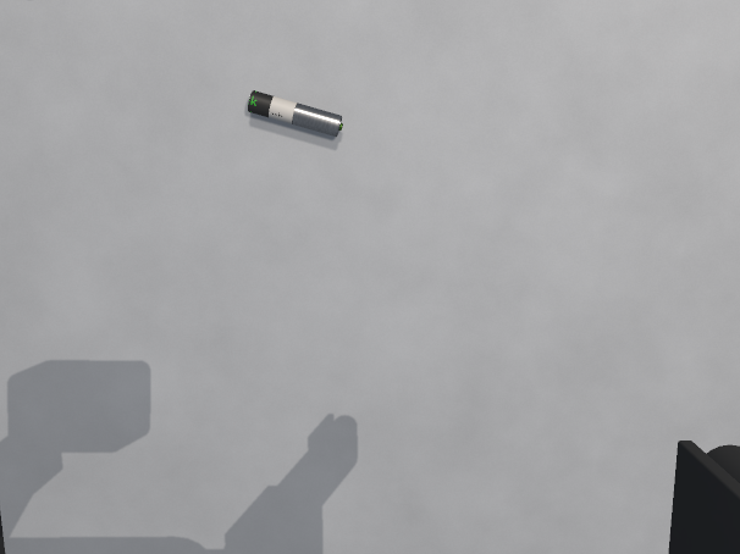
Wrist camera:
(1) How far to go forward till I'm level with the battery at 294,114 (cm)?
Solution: Still 19.7 centimeters.
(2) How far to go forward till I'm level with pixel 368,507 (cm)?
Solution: Still 21.2 centimeters.
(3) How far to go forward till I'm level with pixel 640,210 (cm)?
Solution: Still 21.3 centimeters.
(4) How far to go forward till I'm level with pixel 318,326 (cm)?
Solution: Still 21.0 centimeters.
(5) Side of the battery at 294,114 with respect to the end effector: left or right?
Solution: It's left for the battery at 294,114.
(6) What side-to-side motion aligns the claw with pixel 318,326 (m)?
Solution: It's 0.026 meters left.
